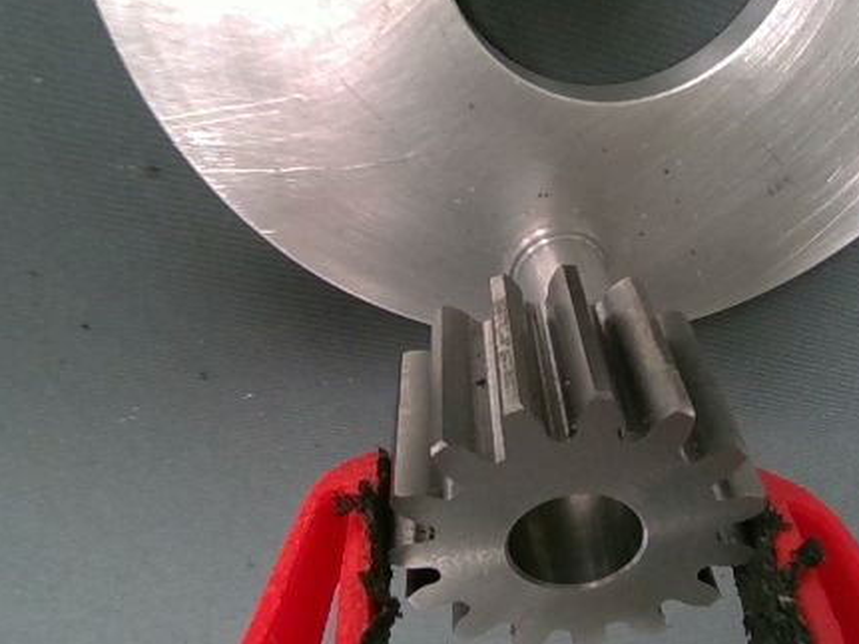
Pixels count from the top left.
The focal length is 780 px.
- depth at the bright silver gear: 8cm
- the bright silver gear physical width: 4cm
